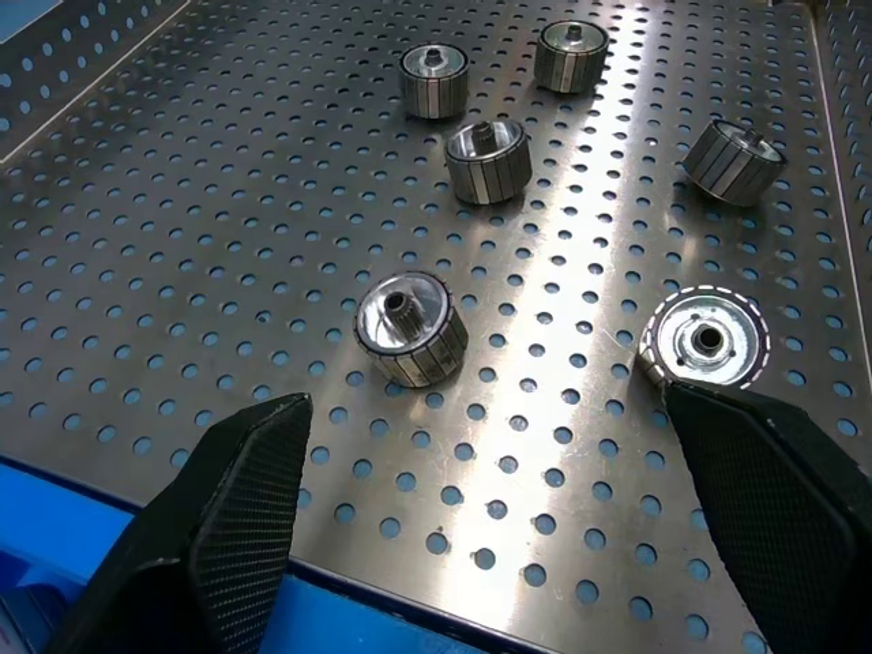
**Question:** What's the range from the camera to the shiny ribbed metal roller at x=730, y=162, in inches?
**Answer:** 8.7

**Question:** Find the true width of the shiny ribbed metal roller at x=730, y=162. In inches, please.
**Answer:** 1.4

